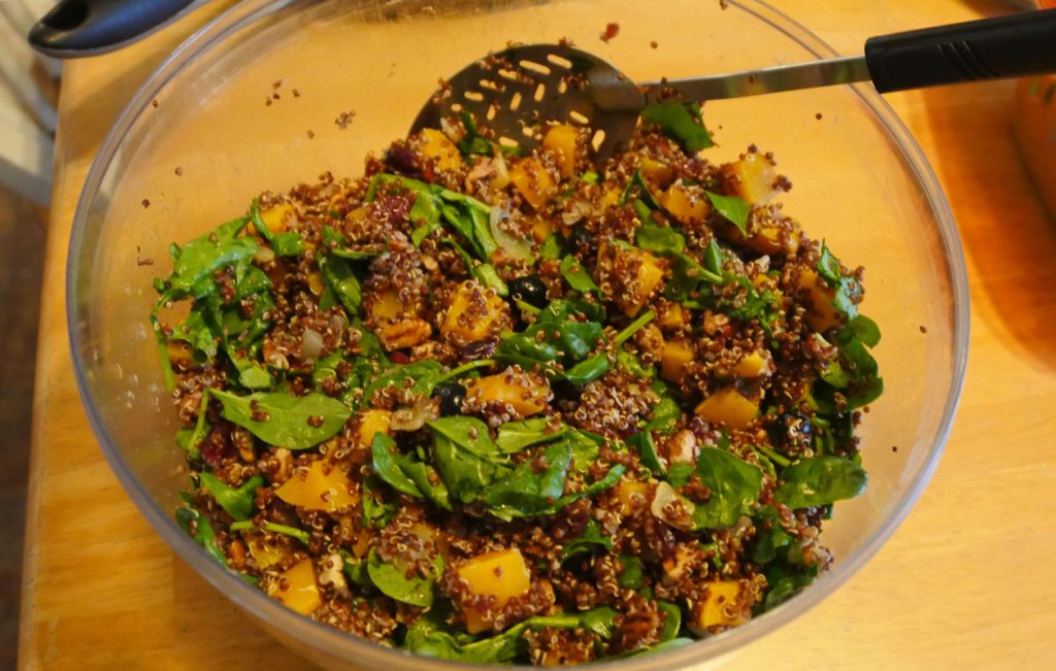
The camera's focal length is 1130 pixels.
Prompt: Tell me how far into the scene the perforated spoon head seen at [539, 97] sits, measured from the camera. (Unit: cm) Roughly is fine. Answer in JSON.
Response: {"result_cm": 41}

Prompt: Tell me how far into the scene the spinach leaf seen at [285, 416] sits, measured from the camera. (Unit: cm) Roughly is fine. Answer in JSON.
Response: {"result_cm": 35}

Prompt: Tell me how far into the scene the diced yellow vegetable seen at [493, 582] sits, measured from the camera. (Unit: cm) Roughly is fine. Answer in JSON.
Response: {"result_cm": 32}

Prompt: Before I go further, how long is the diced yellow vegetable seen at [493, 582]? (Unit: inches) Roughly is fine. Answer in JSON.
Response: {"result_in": 1}

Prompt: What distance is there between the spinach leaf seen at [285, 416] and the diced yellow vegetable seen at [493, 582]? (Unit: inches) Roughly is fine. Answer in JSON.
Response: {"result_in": 3}

